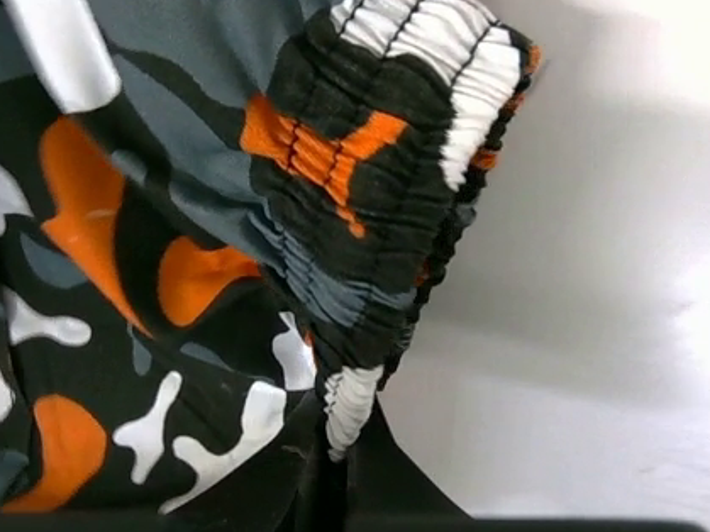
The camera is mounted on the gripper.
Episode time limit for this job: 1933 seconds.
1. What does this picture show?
A close-up of black, grey, orange and white patterned fabric with a gathered elastic edge, lying on a pale surface with dark gripper parts at the bottom.
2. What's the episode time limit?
1933 seconds
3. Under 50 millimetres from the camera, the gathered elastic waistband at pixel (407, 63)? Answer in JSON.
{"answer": false}
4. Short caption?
Camouflage fabric with gathered elastic
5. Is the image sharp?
No, it's somewhat soft and blurry
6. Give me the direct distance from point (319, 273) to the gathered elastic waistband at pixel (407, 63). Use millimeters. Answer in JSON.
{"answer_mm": 36}
